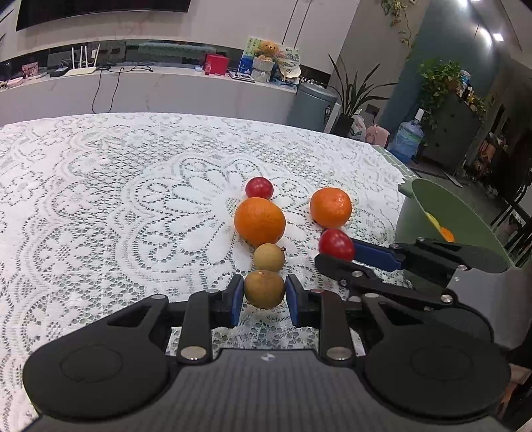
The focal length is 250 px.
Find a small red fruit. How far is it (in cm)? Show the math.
Position in the image: (259, 186)
Edge pixels: (245, 186), (273, 189)
Span in the image = sqrt((273 - 245)^2 + (189 - 186)^2) = 28 px
True span: about 3.1 cm
Depth = focal length * true span / span in the image = 250 * 3.1 / 28 = 27.7 cm
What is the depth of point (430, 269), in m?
0.152
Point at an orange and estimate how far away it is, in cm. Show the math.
Position in the image: (259, 221)
Edge pixels: (239, 205), (280, 238)
Span in the image = sqrt((280 - 239)^2 + (238 - 205)^2) = 53 px
True span: about 4.5 cm
Depth = focal length * true span / span in the image = 250 * 4.5 / 53 = 21.2 cm
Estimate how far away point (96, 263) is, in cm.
16.4
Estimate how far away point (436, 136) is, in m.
2.183
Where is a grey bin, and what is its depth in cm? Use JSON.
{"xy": [313, 105], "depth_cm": 137.0}
